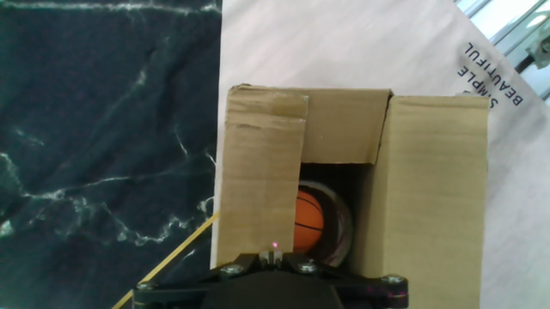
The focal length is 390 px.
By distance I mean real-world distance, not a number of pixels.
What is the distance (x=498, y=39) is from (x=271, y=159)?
0.320 m

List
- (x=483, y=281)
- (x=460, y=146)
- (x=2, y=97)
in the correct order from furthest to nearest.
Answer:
(x=483, y=281), (x=2, y=97), (x=460, y=146)

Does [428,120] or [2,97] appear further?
[2,97]

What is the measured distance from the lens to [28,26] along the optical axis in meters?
0.381

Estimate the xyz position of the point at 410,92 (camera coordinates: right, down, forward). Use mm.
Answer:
(138, -61, 406)

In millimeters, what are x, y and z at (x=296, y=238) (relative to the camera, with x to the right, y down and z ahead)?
(16, 75, 334)

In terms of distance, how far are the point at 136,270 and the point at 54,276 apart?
0.251 ft

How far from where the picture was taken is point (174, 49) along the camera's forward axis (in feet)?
1.279

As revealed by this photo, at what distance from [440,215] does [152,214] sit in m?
0.266

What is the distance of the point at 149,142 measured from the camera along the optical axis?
385 millimetres

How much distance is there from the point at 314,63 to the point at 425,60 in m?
0.118

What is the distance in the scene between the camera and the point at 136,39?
0.388 m

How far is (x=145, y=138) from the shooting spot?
38.5 centimetres

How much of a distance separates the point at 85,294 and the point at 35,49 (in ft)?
0.799

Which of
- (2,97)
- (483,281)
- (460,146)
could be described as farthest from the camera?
(483,281)

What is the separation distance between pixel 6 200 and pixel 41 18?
0.180 metres

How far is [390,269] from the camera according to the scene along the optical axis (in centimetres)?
25.2

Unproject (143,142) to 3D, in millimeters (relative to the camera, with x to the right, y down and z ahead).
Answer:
(-132, -8, 385)

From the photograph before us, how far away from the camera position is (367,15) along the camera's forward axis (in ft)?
1.328

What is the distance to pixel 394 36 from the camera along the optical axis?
0.406 meters

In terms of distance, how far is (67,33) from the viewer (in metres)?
0.384

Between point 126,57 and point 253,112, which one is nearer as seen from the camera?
point 253,112
